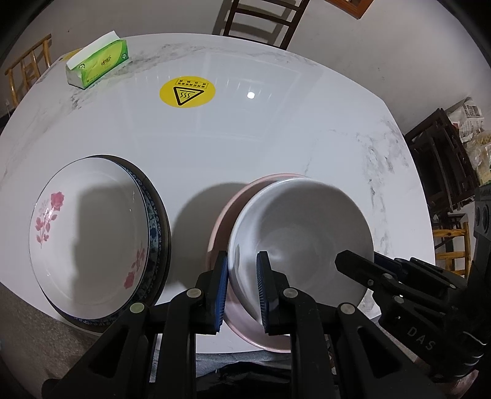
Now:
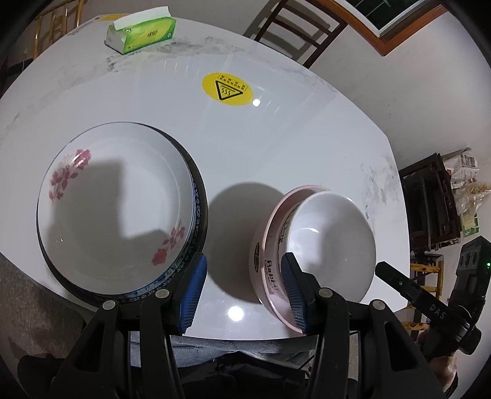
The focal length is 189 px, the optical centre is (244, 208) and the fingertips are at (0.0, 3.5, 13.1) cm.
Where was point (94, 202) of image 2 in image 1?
[73, 237]
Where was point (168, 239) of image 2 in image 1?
[135, 262]
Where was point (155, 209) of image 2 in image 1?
[122, 233]
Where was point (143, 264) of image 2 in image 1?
[118, 288]
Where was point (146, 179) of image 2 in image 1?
[111, 206]
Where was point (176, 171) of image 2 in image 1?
[130, 193]
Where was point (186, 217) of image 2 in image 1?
[144, 239]
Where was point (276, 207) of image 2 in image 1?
[225, 208]
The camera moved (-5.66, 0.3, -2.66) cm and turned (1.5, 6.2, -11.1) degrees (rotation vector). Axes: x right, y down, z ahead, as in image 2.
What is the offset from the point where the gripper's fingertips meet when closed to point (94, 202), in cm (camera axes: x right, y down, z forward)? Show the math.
Match in image 1: (73, 237)
Lens distortion: too large to triangulate
Depth by eye ~ 15.4 cm
Right of the camera ~ -16.0 cm
Down from the camera ~ -0.7 cm
Offset = (right, down, depth) - fingertips = (-16.0, -0.7, 15.4) - (0.0, 3.5, 13.1) = (-16.0, -4.2, 2.3) cm
Between the fingers? no
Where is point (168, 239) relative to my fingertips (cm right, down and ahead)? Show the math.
Match in image 1: (135, 262)
Lens distortion: too large to triangulate
Depth by eye ~ 16.7 cm
Right of the camera ~ -7.2 cm
Down from the camera ~ 2.9 cm
Offset = (right, down, depth) - fingertips = (-7.2, 2.9, 16.7) - (0.0, 3.5, 13.1) = (-7.2, -0.6, 3.6) cm
Between the fingers? no
